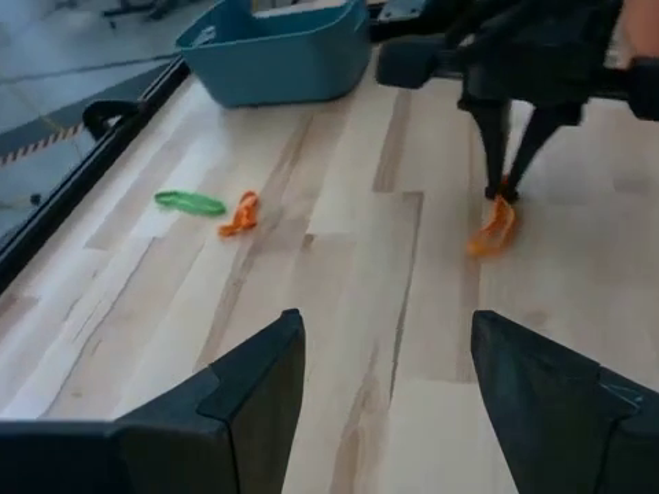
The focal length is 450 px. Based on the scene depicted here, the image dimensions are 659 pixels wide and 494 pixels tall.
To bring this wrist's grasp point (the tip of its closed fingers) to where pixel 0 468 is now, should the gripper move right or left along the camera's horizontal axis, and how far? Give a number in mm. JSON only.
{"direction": "left", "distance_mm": 42}

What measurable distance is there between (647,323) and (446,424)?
0.120 metres

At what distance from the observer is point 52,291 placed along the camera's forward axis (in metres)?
0.383

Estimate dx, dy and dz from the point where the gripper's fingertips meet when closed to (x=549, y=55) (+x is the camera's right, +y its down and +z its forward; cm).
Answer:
(8.6, -10.8, 9.0)

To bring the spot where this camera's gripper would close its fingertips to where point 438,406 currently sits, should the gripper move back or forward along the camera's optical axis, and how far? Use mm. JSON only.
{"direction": "forward", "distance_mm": 120}

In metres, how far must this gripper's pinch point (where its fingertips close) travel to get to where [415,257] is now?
0.198

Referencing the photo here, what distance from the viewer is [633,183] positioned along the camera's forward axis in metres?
0.290

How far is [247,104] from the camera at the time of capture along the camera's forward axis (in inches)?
20.22

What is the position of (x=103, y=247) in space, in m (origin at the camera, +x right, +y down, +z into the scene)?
(-0.203, 0.001, 0.407)

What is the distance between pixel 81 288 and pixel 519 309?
339 millimetres

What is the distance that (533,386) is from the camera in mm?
75

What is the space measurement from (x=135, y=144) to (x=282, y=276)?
31.6cm

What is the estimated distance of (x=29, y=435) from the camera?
0.119 ft

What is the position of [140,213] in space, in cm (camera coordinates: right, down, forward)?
(-17.8, -3.2, 42.8)

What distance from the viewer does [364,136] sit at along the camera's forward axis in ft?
1.357

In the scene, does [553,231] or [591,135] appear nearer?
[553,231]

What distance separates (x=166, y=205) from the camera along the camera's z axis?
425 mm

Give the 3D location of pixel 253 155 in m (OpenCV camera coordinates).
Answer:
(-0.075, -0.090, 0.443)

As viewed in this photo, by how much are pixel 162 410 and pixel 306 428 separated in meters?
0.196

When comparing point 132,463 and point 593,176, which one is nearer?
point 132,463

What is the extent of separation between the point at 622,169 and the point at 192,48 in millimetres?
411

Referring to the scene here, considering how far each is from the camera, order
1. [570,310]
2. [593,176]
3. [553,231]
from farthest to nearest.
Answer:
[593,176]
[553,231]
[570,310]

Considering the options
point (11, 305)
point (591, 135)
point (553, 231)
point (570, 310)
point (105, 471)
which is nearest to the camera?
point (105, 471)

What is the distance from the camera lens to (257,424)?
6.9 centimetres

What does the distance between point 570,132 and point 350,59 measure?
0.744ft

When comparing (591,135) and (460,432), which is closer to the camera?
(460,432)

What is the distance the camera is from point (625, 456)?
2.11 inches
